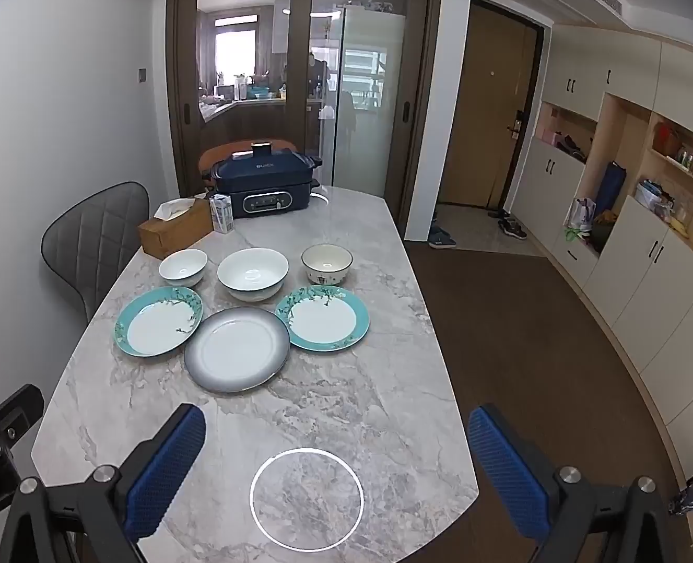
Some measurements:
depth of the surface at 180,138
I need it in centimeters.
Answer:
Around 179.6 cm
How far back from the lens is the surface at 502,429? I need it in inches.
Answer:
Around 3.4 in
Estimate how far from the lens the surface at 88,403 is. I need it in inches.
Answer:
Around 16.6 in
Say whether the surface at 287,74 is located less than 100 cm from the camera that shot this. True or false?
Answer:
False
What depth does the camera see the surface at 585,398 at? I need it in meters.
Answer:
Around 1.477 m
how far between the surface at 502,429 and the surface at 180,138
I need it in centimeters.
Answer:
Around 231.0 cm
